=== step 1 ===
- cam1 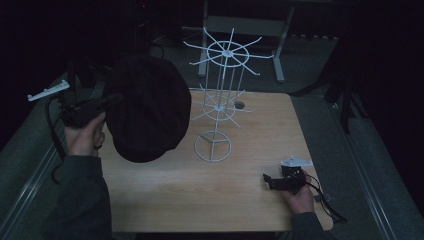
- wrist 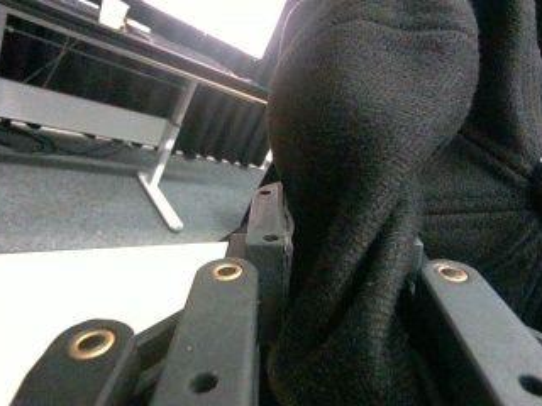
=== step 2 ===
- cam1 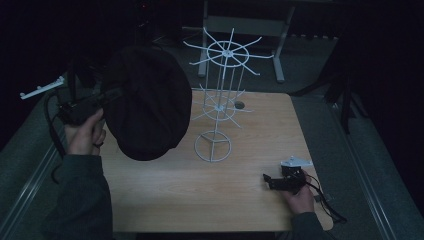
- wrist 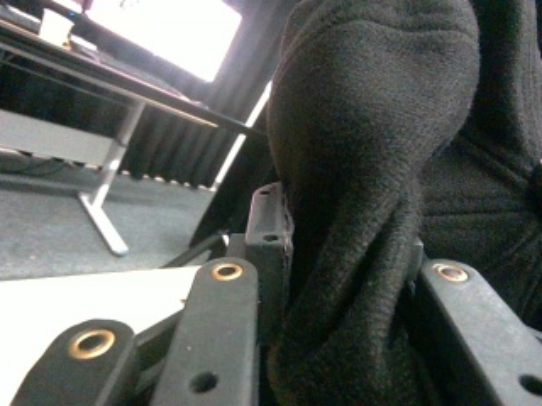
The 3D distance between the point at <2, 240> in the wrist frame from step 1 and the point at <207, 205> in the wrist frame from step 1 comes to 3 ft.
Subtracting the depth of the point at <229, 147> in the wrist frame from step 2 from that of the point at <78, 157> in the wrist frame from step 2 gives -3 ft.
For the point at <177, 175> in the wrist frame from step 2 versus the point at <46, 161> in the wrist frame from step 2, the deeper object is the point at <177, 175> in the wrist frame from step 2.
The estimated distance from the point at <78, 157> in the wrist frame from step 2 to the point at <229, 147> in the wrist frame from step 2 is 4 ft.
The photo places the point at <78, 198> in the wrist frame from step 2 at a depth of 6 ft.
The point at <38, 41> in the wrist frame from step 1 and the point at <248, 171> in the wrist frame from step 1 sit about 5 ft from each other.
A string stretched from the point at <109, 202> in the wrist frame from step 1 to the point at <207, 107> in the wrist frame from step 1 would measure 3 ft.
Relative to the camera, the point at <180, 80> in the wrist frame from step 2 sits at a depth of 6 ft.
